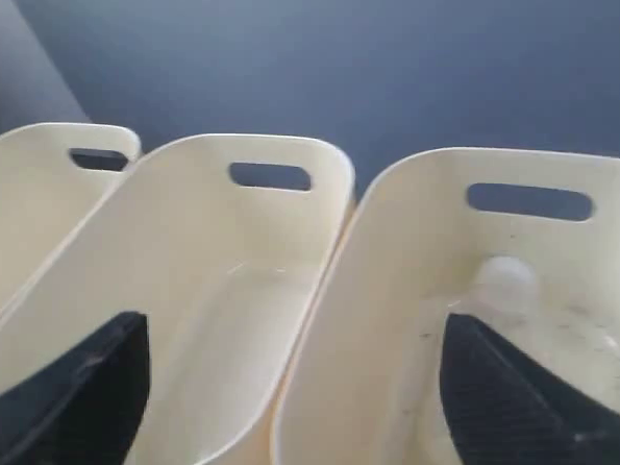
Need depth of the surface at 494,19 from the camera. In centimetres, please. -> 53.1 cm
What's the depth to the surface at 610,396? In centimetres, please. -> 33.5 cm
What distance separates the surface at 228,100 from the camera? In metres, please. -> 0.797 m
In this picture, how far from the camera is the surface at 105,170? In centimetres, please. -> 49.7 cm
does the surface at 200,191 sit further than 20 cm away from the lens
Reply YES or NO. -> YES
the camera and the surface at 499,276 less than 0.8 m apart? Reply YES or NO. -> YES
